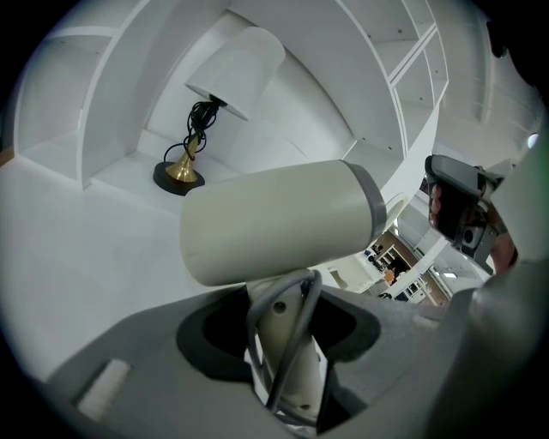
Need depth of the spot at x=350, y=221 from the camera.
Estimated at 6.6 centimeters.
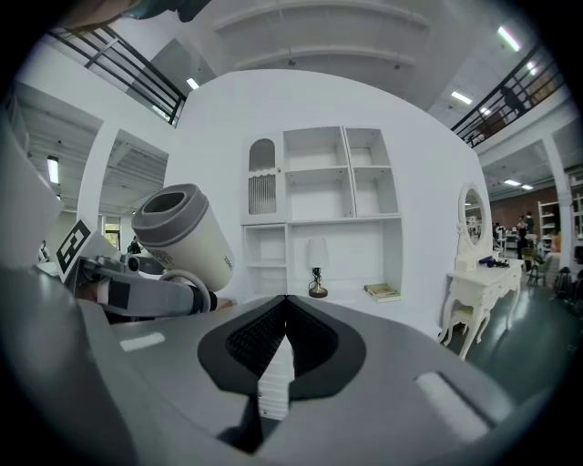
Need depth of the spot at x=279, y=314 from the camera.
Estimated at 9.5 centimeters.
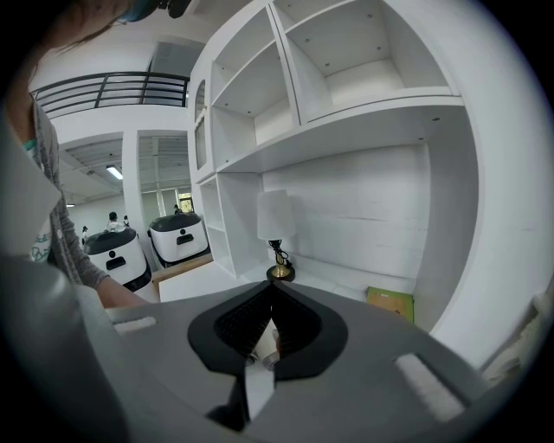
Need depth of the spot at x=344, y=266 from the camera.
Estimated at 46.4 centimeters.
